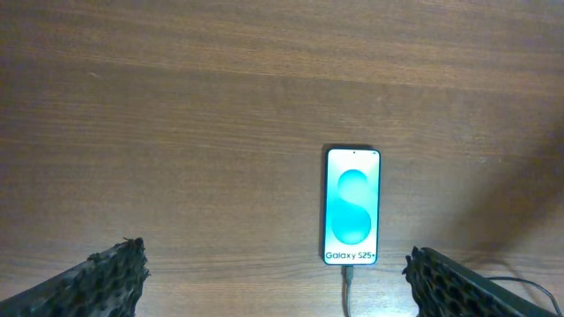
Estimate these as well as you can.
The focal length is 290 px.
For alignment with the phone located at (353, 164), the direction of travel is right.
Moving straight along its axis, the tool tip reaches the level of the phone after 28 cm.
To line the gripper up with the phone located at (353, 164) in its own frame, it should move 10 cm right and 10 cm down.
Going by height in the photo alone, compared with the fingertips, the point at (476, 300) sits lower.
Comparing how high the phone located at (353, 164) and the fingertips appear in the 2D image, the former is higher.
